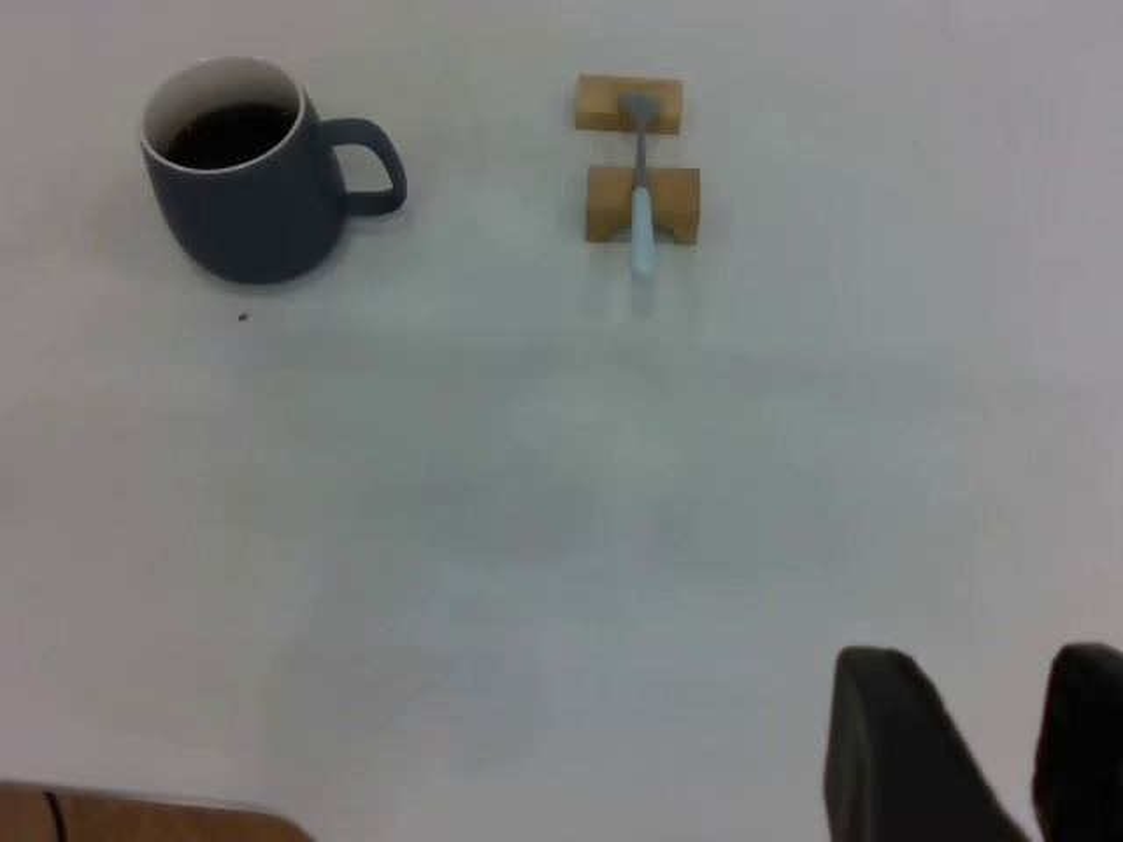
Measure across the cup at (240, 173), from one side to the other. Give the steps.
Physical span: about 9.4 cm
Edge pixels: (168, 223), (319, 119)
Apparent span = sqrt((319 - 168)^2 + (223 - 119)^2) = 183 px
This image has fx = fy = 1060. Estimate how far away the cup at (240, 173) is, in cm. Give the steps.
Distance from the camera = focal length * physical span / apparent span = 1060 * 9.4 / 183 = 54.4 cm
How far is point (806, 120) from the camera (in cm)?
62.7
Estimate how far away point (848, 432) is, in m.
0.524
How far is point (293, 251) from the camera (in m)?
0.554
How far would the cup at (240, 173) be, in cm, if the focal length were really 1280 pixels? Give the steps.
Distance from the camera = focal length * physical span / apparent span = 1280 * 9.4 / 183 = 65.7 cm
